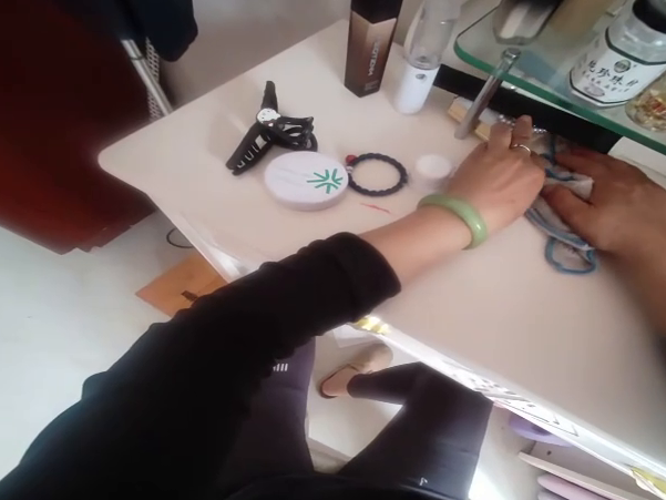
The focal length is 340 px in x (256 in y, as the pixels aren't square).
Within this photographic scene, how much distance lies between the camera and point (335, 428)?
2.534 feet

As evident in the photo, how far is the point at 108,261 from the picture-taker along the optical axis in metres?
1.03

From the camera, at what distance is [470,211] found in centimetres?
25.8

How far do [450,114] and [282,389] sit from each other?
499mm

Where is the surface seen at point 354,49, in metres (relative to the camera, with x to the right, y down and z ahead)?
(0.023, -0.251, 0.377)

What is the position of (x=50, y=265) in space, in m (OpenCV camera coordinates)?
(-0.775, 0.065, 1.005)

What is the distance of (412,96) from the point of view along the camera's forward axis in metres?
0.38

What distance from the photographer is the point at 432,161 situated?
1.090ft

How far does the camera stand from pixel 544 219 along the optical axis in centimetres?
33.4

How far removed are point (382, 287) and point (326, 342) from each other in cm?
77.1

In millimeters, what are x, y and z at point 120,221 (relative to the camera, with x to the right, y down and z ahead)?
(-562, -93, 985)

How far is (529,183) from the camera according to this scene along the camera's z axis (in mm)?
294

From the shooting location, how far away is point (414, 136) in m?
0.39

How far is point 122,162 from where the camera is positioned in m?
0.35

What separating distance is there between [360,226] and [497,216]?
118 mm
